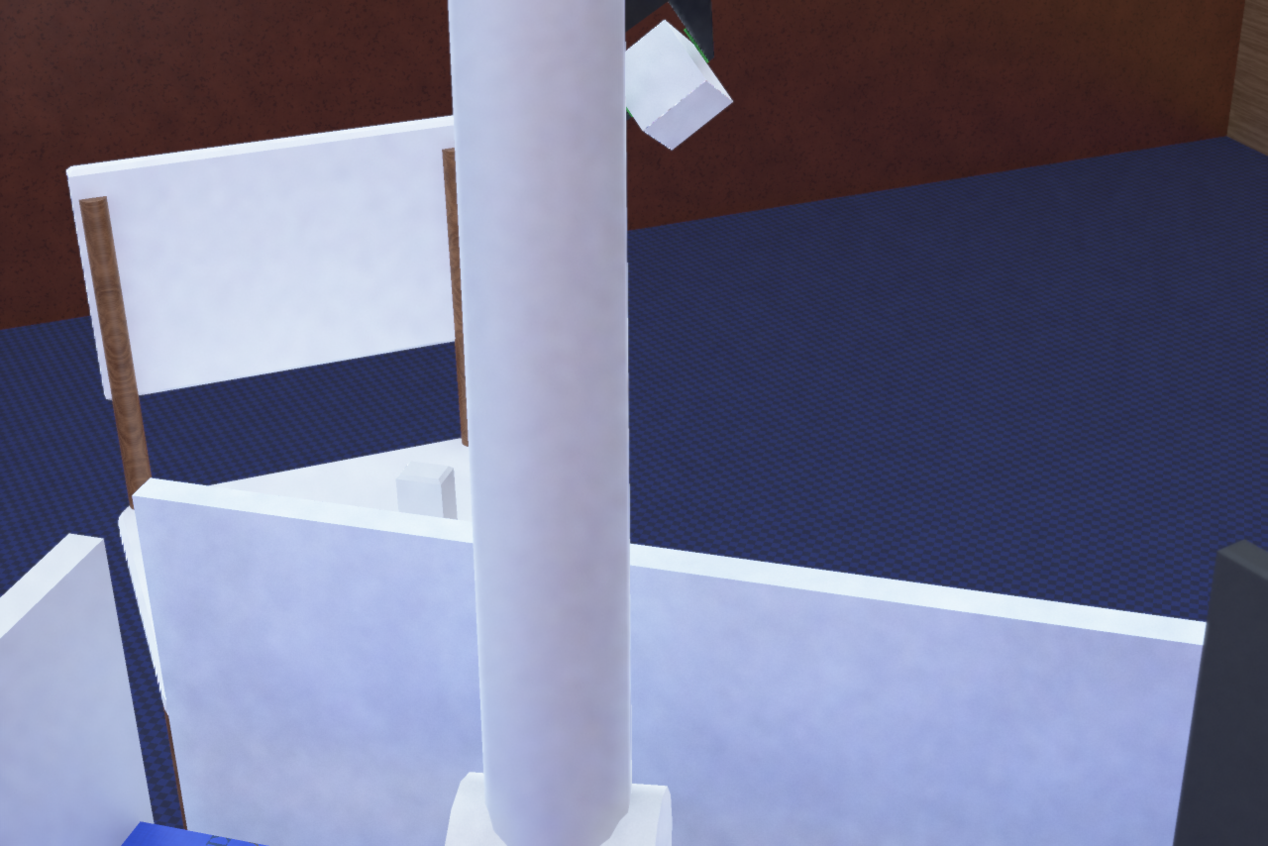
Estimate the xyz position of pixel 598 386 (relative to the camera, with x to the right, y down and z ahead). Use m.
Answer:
(-0.013, -0.014, 0.700)

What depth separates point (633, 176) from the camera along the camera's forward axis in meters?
3.92

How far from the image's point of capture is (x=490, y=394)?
701 millimetres

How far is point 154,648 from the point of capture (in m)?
1.80

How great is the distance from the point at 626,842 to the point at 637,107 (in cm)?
45.8

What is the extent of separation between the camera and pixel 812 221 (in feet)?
13.11

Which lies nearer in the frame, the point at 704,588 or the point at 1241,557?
the point at 1241,557

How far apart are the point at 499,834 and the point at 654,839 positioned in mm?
66

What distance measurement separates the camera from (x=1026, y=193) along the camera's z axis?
13.515ft

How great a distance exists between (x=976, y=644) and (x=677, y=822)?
209mm

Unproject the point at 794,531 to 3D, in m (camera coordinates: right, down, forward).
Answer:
(0.248, 0.167, 2.857)

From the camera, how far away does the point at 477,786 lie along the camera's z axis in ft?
2.65

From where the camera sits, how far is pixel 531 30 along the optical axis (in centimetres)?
64.0

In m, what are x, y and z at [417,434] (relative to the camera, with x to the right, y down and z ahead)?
(-0.369, 0.019, 3.162)

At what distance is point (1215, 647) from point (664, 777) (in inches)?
24.78

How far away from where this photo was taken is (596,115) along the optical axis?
660mm

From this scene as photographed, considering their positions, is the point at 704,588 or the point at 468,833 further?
the point at 704,588

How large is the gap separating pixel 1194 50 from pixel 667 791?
384.1 centimetres

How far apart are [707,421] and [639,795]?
7.851ft

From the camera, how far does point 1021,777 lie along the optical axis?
930mm

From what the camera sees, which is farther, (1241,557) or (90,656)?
(90,656)

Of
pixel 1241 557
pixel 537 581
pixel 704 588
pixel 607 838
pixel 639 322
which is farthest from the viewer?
pixel 639 322

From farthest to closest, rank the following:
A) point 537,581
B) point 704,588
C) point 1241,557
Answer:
point 704,588, point 537,581, point 1241,557
